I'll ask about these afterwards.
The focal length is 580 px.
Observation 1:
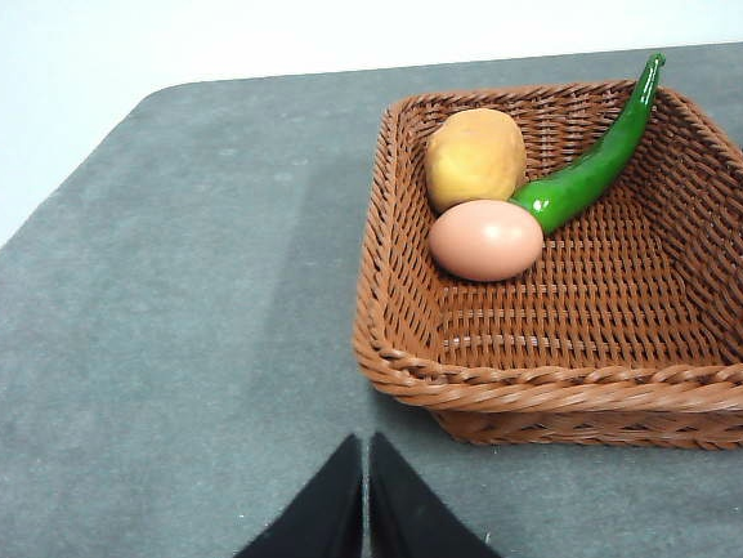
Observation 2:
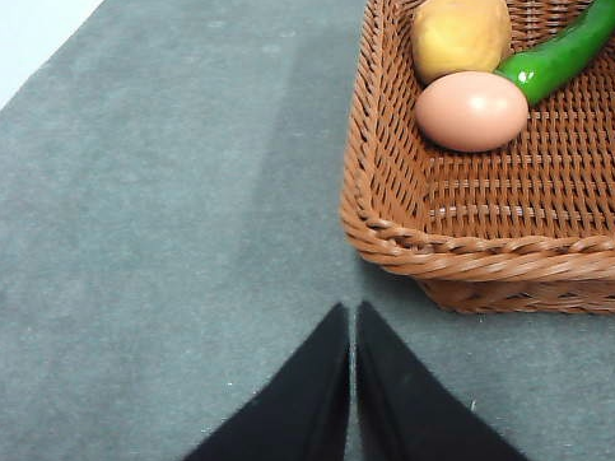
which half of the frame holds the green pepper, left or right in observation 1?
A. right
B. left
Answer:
A
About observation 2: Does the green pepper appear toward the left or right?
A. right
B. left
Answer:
A
